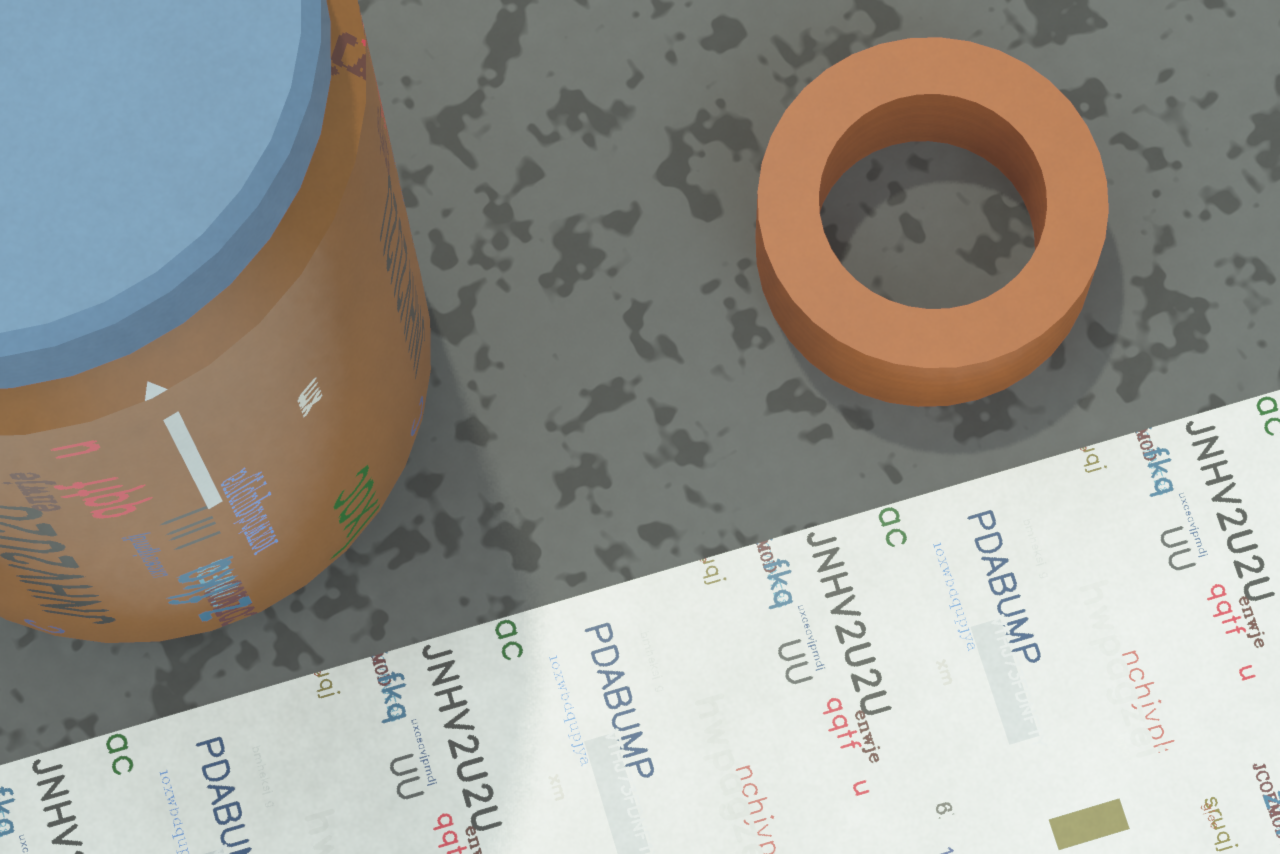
- which one is more distant point (791,563) or point (45,63)
Answer in a sentence.
- Looking at point (791,563) and point (45,63), the one further back is point (791,563).
- How far does point (700,247) lie from the point of view of this shot? Answer in a sentence.
- In camera coordinates, point (700,247) has a depth of 52.5 cm.
- What depth does the camera see point (884,802) at? Answer in a sentence.
- From where the picture was taken, point (884,802) is about 50.2 cm away.
- What's the distance from my viewpoint to point (850,308)? Answer in a sentence.
- The distance from the camera to point (850,308) is 50.2 cm.
